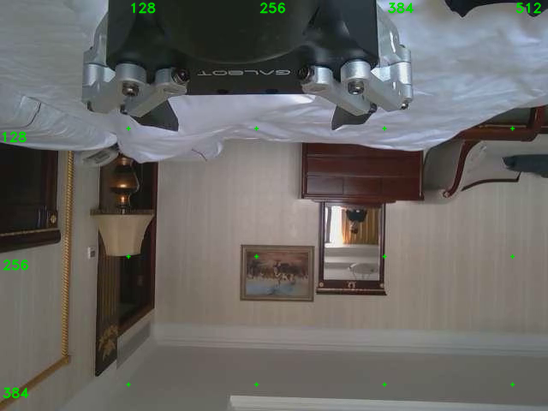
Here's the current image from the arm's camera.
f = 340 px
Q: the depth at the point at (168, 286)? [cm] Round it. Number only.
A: 373
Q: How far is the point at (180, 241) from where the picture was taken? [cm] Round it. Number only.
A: 373
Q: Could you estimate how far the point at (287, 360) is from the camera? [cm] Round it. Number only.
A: 339
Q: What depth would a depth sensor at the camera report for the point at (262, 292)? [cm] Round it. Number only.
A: 370
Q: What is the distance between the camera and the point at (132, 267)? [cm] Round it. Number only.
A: 355
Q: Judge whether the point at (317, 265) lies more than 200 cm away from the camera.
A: yes
